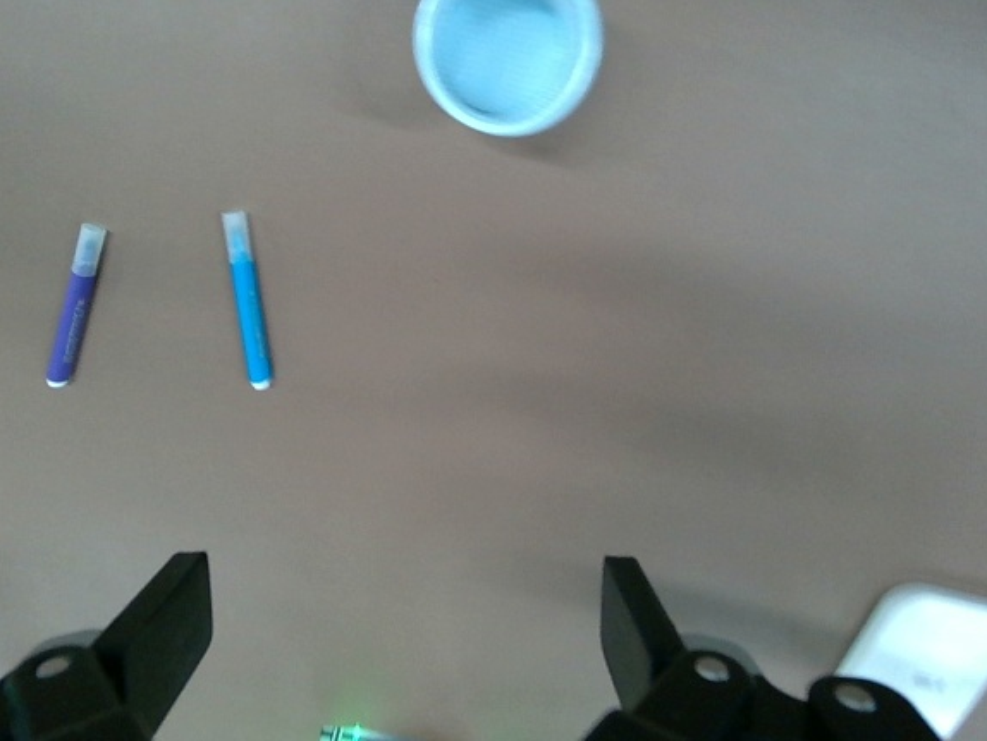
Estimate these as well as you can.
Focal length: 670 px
**What direction, left or right, puts the gripper in line with the marker at (93, 234)?
[1] left [2] right**
1

**In the wrist cam, what up/down offset separates the end effector's pointing axis from the marker at (93, 234)?
[1] up: 92 millimeters [2] down: 92 millimeters**
1

**Tell me the distance from the camera to the marker at (93, 234).
[1] 240 millimeters [2] 461 millimeters**
2

